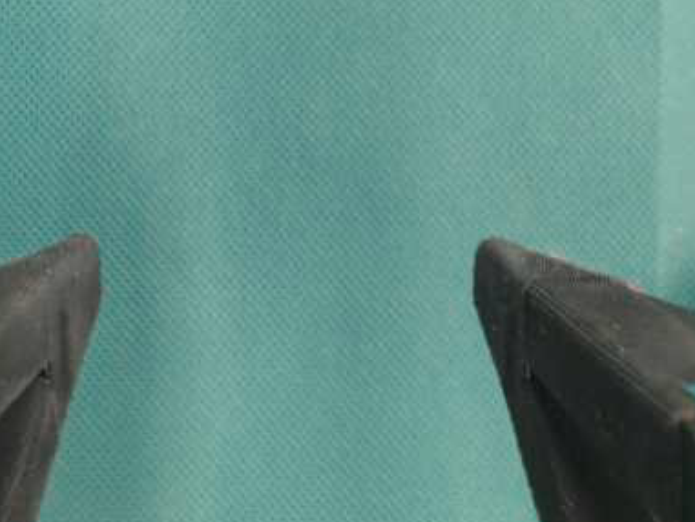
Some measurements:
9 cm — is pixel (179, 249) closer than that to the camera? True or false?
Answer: false
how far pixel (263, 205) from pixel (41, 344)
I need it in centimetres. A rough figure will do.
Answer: 9 cm
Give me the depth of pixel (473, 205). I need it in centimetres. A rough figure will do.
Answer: 23 cm
